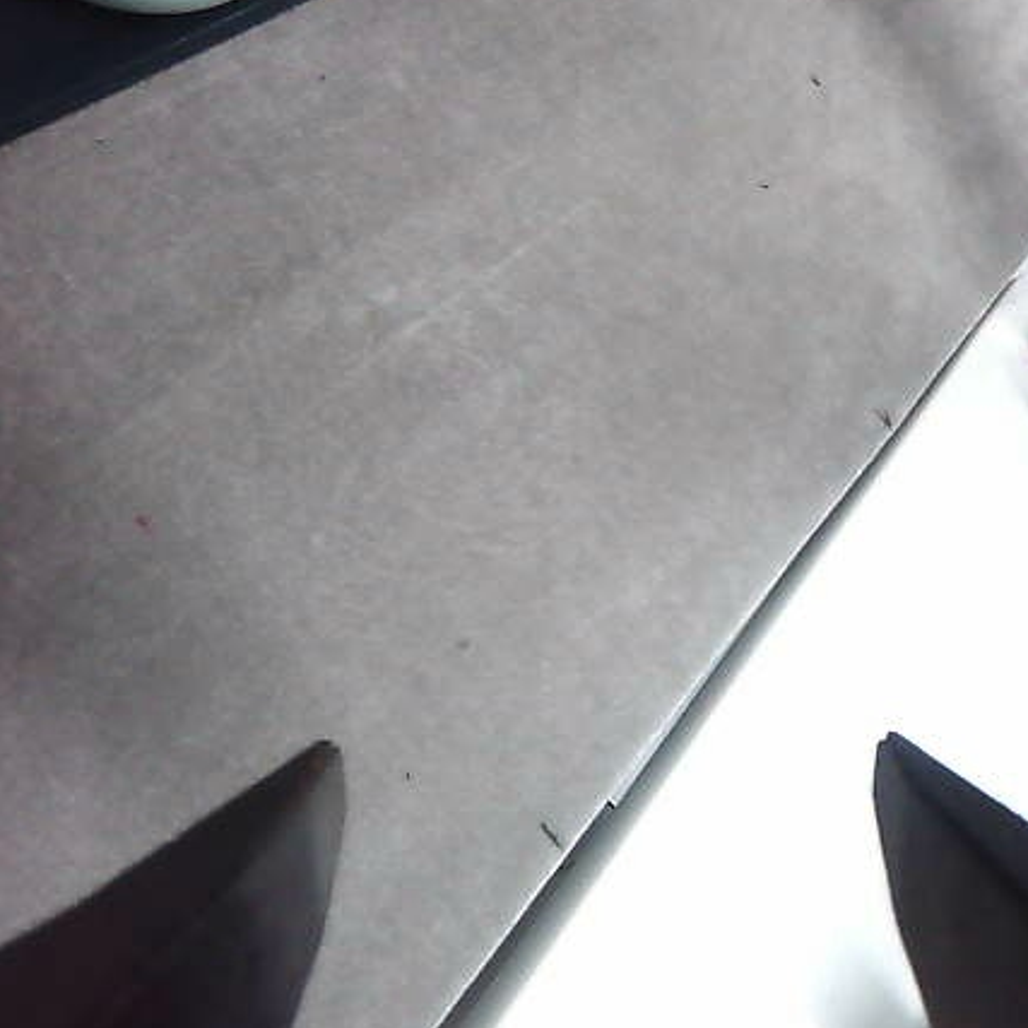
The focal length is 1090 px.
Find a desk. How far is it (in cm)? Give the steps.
Position in the image: (429, 359)
Endpoints: (72, 116), (735, 625)
Span in pixels = √((735 − 72)² + (625 − 116)²) = 836 px
Physical span ≈ 25.2 cm
Distance = focal length × physical span / span in pixels = 1090 × 25.2 / 836 = 32.9 cm
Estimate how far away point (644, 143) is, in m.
0.420
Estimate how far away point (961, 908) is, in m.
0.096
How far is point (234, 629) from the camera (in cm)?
28.8
